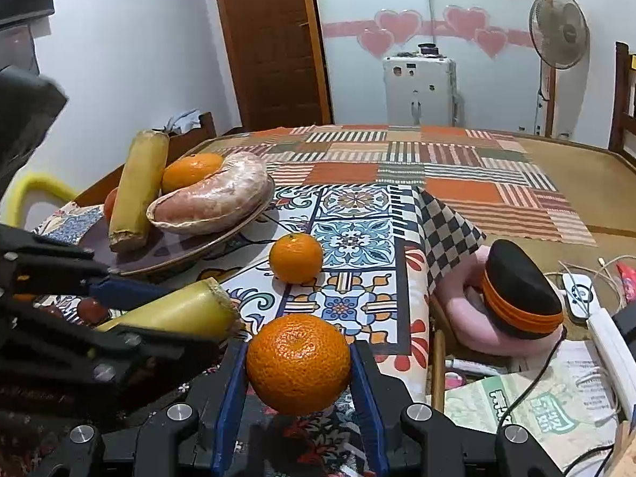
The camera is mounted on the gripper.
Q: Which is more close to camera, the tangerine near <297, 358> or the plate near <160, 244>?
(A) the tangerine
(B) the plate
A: (A)
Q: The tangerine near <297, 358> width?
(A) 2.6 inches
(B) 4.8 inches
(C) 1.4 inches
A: (C)
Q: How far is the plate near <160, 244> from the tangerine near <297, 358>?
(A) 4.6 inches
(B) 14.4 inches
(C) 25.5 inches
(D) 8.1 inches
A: (D)
